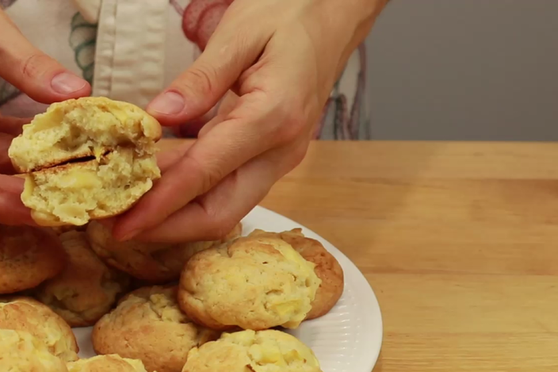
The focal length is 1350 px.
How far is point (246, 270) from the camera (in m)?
0.596
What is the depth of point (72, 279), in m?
0.638
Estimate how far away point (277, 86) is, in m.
0.604
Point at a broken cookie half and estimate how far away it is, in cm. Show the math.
Pixel: (85, 160)
Opposite edges: (24, 185), (161, 129)
Size in pixels = √((161 - 24)² + (185 - 129)²) = 148 px
True size ≈ 6.3 cm
Distance from the camera = focal length · true size / size in pixels = 1350 · 6.3 / 148 = 57.5 cm
